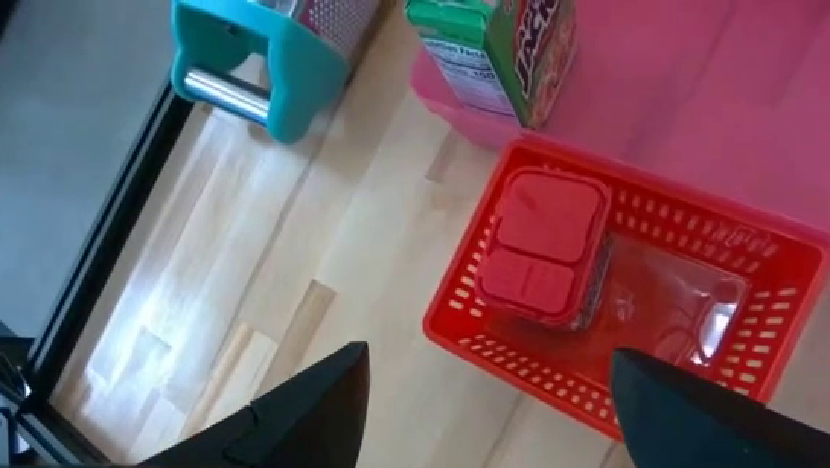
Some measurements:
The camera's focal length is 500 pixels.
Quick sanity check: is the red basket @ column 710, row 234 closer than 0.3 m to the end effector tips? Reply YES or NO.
YES.
